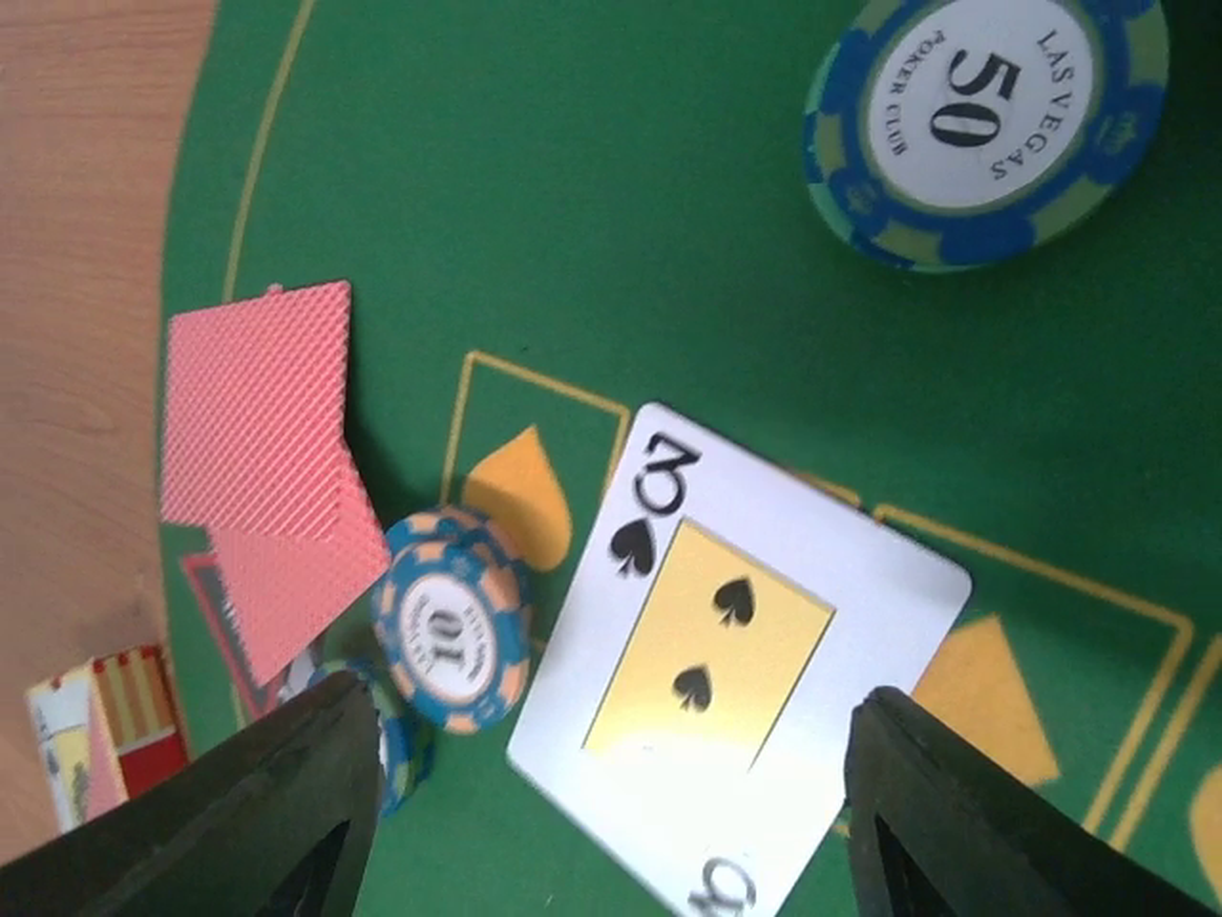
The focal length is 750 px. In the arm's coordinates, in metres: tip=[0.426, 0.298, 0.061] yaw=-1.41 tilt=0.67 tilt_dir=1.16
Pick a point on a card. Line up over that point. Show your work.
Card: at (739, 606)
Spot straight below the gripper: (757, 631)
Gap right in the image ≈ -0.003 m
Gap up in the image ≈ 0.004 m
Image right, in the arm's axes = (cos(yaw), sin(yaw)) = (cos(-1.41), sin(-1.41)) = (0.160, -0.987)
Image up, in the arm's axes = (-sin(yaw), cos(yaw)) = (0.987, 0.160)
Move = gap right × image right + gap up × image up = -0.003 × (0.160, -0.987) + 0.004 × (0.987, 0.160) = (0.003, 0.004) m
Target = tip + move = (0.426, 0.298) + (0.003, 0.004) = (0.429, 0.302) m
Distance to move = √(0.003² + 0.004²) = 0.005 m
Already lined up (within 0.02 m)? 0.005 < 0.02, so yes
